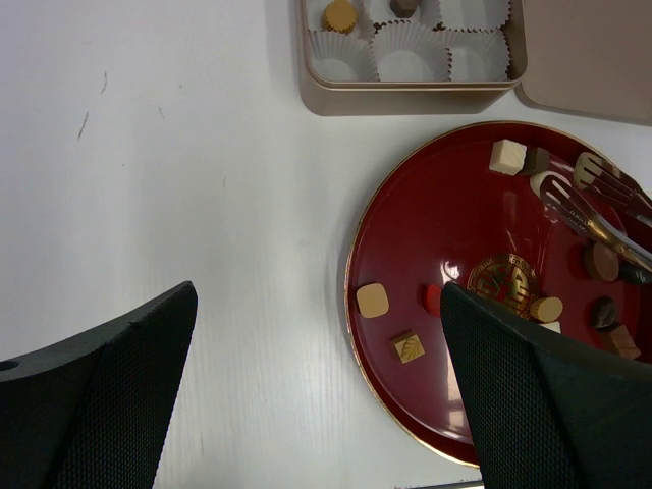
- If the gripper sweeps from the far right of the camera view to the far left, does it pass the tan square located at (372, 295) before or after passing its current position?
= before
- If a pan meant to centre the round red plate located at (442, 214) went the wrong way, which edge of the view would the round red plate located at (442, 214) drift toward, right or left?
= right
